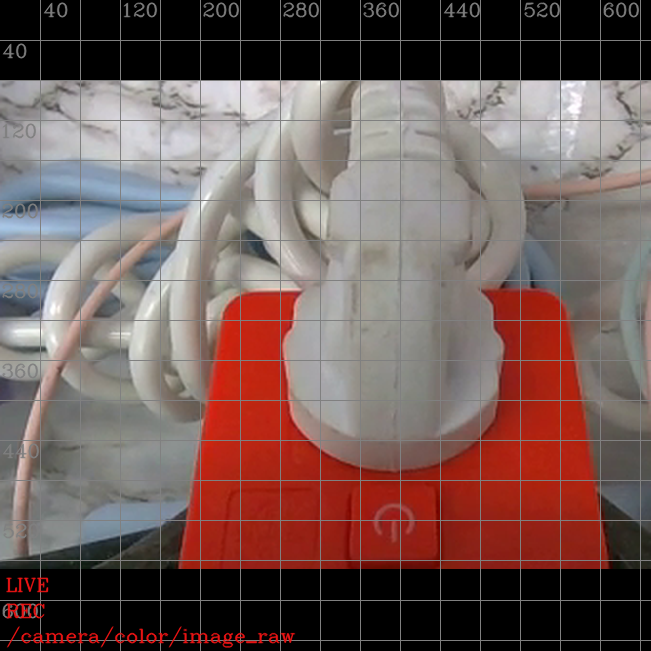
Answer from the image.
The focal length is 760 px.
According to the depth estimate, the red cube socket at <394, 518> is 98 millimeters from the camera.
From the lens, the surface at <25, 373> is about 206 millimeters away.
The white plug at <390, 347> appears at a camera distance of 100 millimeters.
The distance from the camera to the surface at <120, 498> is 266 millimeters.
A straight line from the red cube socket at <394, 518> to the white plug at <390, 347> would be 23 millimeters long.
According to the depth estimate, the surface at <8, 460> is 266 millimeters from the camera.
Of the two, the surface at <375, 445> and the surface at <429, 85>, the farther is the surface at <429, 85>.
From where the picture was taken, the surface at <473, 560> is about 96 millimeters away.
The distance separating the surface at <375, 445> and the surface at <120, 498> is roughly 188 millimeters.
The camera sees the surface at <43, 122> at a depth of 255 millimeters.
